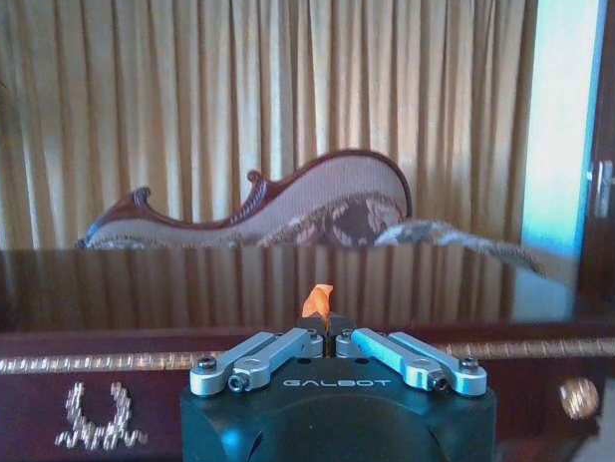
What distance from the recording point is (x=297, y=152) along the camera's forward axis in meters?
2.535

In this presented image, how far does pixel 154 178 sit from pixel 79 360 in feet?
7.318

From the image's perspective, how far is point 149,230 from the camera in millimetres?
1913

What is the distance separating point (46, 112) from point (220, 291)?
2.472m

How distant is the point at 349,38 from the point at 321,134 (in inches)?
24.36

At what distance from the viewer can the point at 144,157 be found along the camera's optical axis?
2431 millimetres

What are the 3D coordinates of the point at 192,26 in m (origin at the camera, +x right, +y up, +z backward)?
(-0.691, 1.236, -2.346)

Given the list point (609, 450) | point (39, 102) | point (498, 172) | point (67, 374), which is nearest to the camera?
point (67, 374)

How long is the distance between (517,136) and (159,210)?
7.852ft

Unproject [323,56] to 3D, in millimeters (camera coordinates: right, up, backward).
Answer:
(101, 1091, -2438)

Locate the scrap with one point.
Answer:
(318, 299)

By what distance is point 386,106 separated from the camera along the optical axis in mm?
2527

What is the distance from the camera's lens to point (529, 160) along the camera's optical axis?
7.182 ft

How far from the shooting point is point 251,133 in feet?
7.996

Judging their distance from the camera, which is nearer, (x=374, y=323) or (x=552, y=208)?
(x=374, y=323)

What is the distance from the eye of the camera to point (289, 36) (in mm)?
2408

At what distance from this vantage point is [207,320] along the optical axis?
43.7cm

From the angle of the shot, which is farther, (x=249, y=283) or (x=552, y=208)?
(x=552, y=208)
